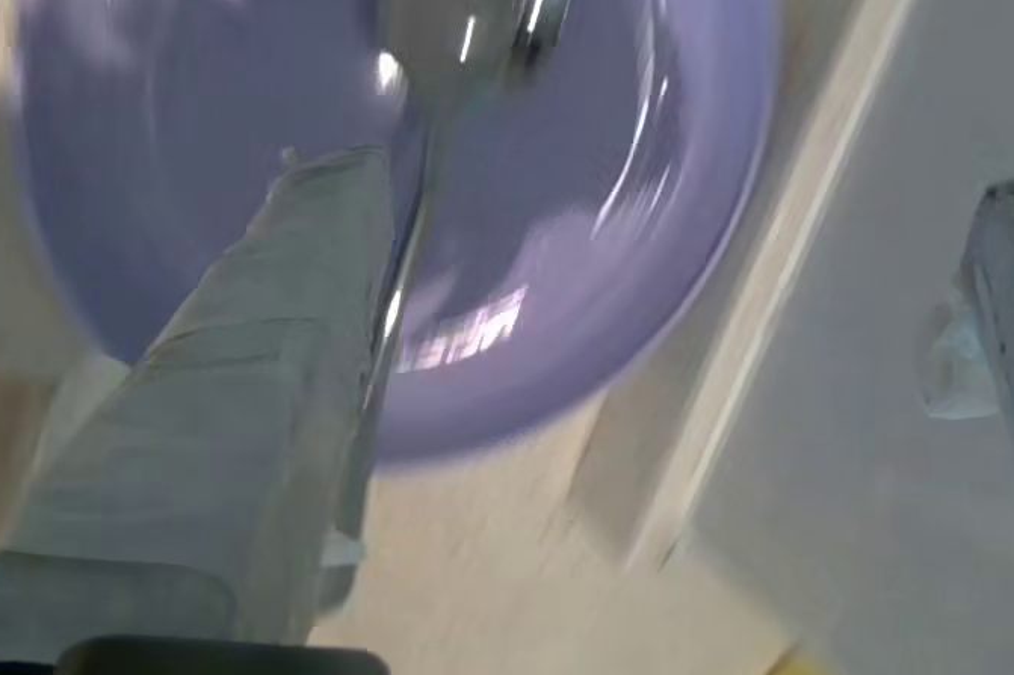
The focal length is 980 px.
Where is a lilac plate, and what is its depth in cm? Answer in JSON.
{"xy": [221, 11], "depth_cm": 23.5}
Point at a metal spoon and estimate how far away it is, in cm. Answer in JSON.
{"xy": [473, 11], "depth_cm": 26.5}
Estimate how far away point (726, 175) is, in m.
0.304
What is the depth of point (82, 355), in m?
0.252
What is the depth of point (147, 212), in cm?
24.2
